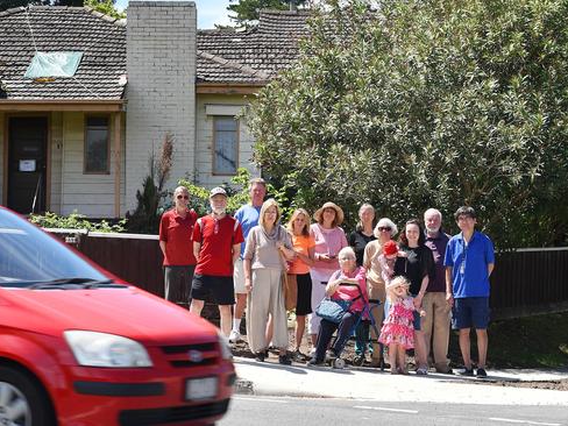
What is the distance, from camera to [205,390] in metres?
7.23

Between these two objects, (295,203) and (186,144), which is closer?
(295,203)

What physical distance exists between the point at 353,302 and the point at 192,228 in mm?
2187

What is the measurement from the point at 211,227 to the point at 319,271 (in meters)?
1.73

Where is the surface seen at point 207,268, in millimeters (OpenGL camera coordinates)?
(-897, -650, -13753)

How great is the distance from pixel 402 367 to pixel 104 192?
1461cm

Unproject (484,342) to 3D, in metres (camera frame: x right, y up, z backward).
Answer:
(2.45, -1.58, -14.32)

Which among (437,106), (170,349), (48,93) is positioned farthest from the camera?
(48,93)

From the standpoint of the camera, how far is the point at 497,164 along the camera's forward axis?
16064 mm

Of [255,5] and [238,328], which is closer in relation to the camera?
[238,328]

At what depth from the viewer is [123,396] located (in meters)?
6.72

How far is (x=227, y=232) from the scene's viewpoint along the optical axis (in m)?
13.8

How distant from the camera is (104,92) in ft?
84.9

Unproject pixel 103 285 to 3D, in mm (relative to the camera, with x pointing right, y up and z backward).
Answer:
(-1214, -488, -7829)

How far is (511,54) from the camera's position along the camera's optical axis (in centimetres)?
1677

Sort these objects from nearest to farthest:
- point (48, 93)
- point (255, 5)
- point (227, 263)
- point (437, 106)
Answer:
point (227, 263) < point (437, 106) < point (48, 93) < point (255, 5)

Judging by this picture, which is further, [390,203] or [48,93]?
[48,93]

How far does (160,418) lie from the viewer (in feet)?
22.6

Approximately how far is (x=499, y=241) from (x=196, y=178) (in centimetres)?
1015

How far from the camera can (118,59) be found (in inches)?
1085

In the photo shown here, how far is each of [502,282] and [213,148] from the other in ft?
29.5

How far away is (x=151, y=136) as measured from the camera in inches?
1046

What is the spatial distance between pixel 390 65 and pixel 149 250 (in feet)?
14.7
